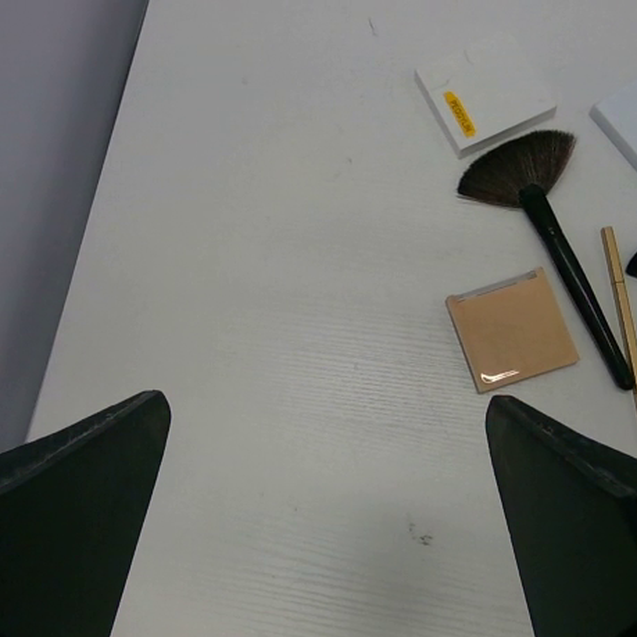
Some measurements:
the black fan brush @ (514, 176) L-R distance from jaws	right by 0.119 metres
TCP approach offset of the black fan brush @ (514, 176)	0.242 metres
